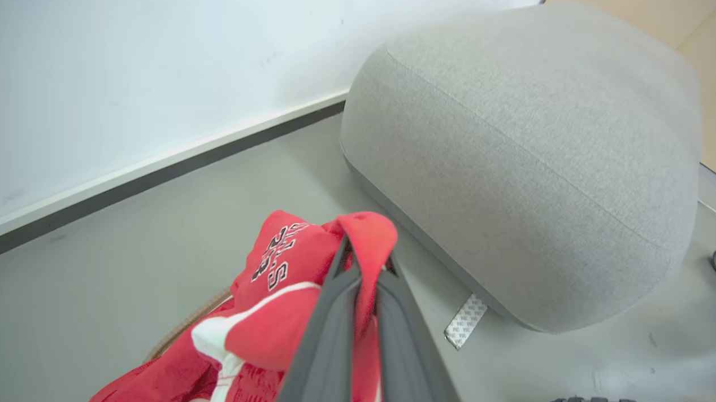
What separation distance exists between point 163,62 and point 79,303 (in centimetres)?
43.5

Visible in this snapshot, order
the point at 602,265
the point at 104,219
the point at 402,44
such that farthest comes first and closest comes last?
the point at 104,219
the point at 402,44
the point at 602,265

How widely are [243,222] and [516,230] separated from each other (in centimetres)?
52.6

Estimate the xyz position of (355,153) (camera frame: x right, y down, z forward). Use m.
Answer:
(-0.004, -0.092, 0.539)

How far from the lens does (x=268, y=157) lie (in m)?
0.74

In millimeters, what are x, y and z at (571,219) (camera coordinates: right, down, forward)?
(277, 24, 348)

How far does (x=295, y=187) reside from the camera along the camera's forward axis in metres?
0.70

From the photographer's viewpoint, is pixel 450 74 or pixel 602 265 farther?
pixel 450 74

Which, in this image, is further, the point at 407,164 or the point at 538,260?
the point at 407,164

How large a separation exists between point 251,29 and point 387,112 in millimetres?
312

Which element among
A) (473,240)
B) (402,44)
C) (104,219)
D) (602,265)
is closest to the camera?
(602,265)

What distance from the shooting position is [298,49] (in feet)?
2.03

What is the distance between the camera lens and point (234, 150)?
66.5 centimetres

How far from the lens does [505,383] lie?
0.49 m

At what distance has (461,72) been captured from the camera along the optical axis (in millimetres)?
455

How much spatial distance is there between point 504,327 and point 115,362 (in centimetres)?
70.8

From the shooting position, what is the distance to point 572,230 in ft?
1.14

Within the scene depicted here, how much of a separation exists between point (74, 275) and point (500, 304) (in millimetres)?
751

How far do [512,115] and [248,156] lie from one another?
0.61m

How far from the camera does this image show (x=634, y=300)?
0.34m

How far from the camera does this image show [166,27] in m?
0.42

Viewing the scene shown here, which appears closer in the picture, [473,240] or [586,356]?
[473,240]

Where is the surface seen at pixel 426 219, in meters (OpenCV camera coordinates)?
(0.120, 0.032, 0.478)
